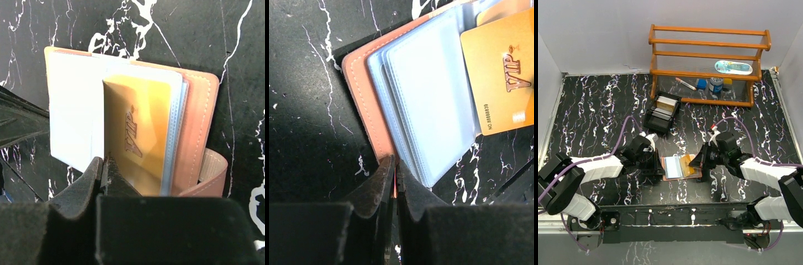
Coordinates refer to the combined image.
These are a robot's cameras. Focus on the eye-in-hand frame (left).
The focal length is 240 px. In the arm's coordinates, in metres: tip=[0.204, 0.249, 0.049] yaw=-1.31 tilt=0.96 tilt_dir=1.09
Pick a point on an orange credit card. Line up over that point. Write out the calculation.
Orange credit card: pixel (141, 131)
Where the gripper would land: (125, 153)
Error right in the picture ≈ 0.012 m
Error up in the picture ≈ 0.018 m
Picture right, in the arm's axes = (cos(yaw), sin(yaw)) = (cos(-1.31), sin(-1.31)) = (0.258, -0.966)
Picture up, in the arm's axes = (-sin(yaw), cos(yaw)) = (0.966, 0.258)
Move = error right × picture right + error up × picture up = 0.012 × (0.258, -0.966) + 0.018 × (0.966, 0.258) = (0.020, -0.007) m
Goal = tip + move = (0.204, 0.249) + (0.020, -0.007) = (0.224, 0.242) m
Distance to move = √(0.020² + (-0.007)²) = 0.021 m
Already lined up (within 0.02 m)? 0.021 ≥ 0.02, so no
